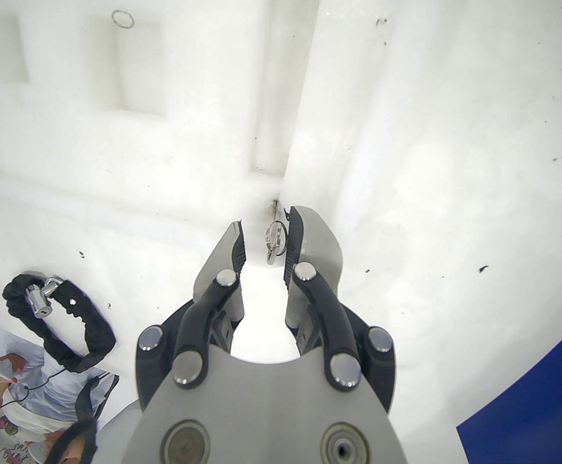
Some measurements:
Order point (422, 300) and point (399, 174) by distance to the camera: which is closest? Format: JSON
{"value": "point (399, 174)"}
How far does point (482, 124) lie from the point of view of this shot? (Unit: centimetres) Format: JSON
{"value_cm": 11.8}
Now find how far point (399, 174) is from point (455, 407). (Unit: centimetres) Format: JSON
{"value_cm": 35.6}
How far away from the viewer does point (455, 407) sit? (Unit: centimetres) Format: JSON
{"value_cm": 25.7}
